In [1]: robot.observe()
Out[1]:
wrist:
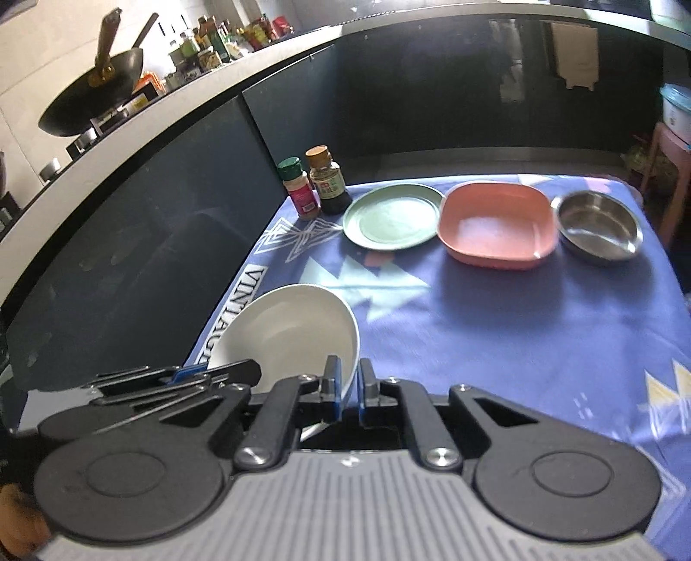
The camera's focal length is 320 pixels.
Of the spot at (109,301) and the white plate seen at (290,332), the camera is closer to the white plate seen at (290,332).
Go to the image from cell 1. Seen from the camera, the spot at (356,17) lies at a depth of 122 centimetres.
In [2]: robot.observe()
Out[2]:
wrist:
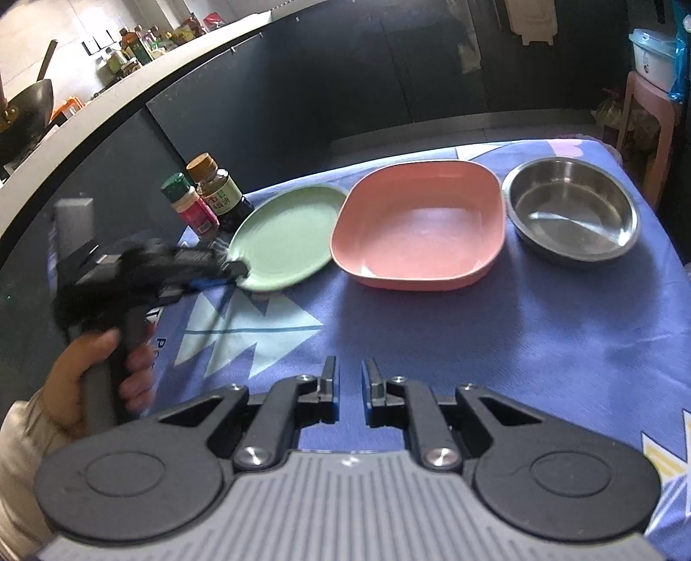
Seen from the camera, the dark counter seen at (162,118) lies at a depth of 50 centimetres.
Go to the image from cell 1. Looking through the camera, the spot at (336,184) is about 45 centimetres away.
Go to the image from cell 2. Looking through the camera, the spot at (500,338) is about 19 centimetres away.
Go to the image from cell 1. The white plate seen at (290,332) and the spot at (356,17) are 176 centimetres apart.
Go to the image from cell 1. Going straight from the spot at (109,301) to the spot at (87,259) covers 7 centimetres.
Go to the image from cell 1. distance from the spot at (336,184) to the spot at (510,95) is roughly 111 centimetres
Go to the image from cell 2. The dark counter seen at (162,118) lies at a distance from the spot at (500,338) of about 68 centimetres.
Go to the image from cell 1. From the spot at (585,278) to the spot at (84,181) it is 61 centimetres.
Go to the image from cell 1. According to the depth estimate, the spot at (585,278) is 27 centimetres from the camera.
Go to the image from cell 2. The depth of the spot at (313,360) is 23 centimetres.
